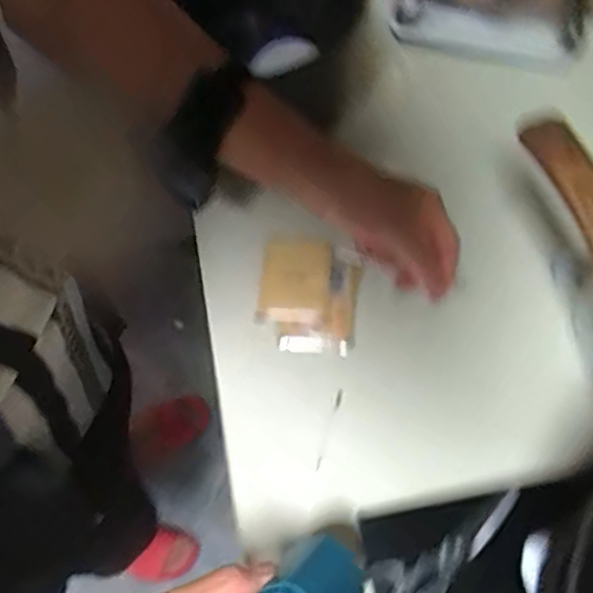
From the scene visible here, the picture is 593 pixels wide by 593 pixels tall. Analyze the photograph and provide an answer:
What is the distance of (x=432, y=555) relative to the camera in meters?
0.473

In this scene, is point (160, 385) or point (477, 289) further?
point (160, 385)

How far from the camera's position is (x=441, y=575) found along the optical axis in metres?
0.468

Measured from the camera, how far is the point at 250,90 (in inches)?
17.14

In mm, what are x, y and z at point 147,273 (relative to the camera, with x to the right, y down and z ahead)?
(-324, -50, 1360)

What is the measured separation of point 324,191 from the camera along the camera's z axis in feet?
1.456

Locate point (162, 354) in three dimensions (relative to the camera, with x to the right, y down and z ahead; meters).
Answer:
(-0.291, 0.126, 1.355)

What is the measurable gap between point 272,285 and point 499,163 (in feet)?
0.909

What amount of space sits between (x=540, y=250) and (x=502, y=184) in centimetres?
9.3

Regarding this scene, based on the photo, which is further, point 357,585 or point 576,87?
point 576,87

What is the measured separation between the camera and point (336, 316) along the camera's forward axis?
565mm

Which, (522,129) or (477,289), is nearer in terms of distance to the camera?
(522,129)

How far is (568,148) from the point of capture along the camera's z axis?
0.400m

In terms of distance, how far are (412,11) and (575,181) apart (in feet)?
1.359

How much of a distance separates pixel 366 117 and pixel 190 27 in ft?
1.303

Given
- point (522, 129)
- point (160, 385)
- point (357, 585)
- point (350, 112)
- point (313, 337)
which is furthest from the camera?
point (160, 385)

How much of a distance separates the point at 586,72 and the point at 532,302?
0.296m

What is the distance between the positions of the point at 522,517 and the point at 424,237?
0.820 ft

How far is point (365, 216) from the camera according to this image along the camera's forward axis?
1.442ft

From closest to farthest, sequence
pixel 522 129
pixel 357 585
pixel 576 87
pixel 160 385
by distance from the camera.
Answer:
pixel 522 129, pixel 357 585, pixel 576 87, pixel 160 385

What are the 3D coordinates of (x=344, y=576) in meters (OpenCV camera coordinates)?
(0.037, 0.215, 0.472)

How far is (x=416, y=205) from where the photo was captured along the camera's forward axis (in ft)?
1.471

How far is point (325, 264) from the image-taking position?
1.882ft
